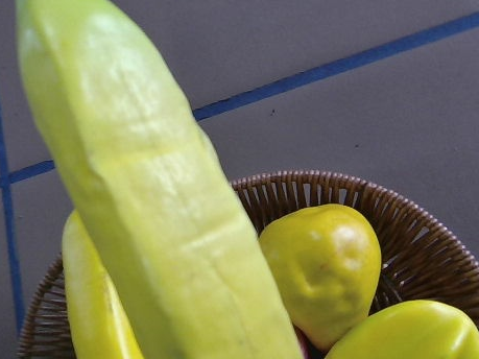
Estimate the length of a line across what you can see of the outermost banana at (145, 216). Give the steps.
Physical size ≈ 4.1 cm
Edge pixels: (93, 240), (227, 179)
Apparent size = sqrt((227 - 93)^2 + (240 - 179)^2) = 147 px
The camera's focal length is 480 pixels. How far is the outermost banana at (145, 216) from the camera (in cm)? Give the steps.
Depth = focal length * physical size / apparent size = 480 * 4.1 / 147 = 13.4 cm
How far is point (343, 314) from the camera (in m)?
0.256
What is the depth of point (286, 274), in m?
0.256
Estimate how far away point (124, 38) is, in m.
0.131
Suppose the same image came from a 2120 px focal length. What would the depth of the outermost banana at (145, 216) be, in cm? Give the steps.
Depth = focal length * physical size / apparent size = 2120 * 4.1 / 147 = 59.1 cm
